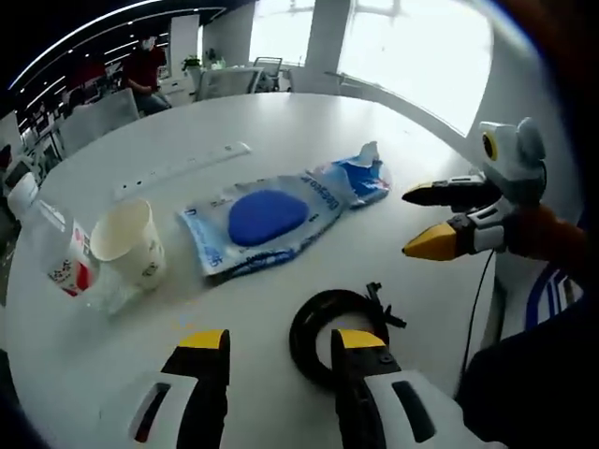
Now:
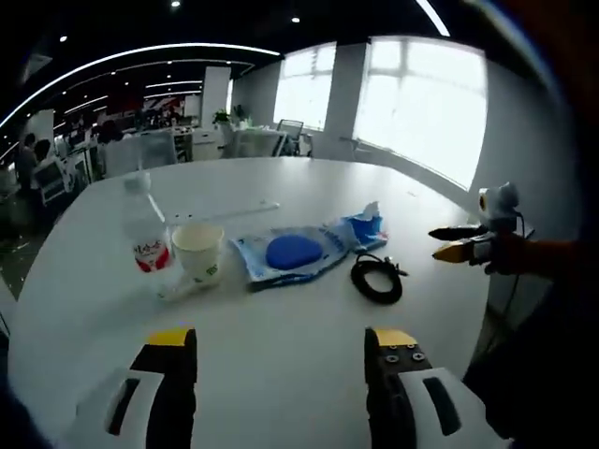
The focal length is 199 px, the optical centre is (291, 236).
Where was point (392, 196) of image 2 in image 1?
[389, 135]
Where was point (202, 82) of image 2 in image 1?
[168, 34]
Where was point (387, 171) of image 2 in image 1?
[379, 107]
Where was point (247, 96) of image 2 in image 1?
[219, 40]
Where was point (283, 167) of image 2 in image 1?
[258, 104]
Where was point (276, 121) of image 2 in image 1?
[252, 59]
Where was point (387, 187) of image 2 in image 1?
[382, 125]
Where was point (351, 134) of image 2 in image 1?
[336, 68]
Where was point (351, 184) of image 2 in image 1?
[340, 120]
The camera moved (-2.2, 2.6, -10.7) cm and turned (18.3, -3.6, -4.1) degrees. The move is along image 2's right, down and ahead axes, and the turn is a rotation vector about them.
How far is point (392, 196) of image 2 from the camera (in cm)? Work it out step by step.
Match in image 1: (389, 135)
Lens distortion: too large to triangulate
Depth ~ 67.9 cm
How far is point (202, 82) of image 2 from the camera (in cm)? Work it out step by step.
Match in image 1: (168, 34)
Lens distortion: too large to triangulate
Depth ~ 373.8 cm
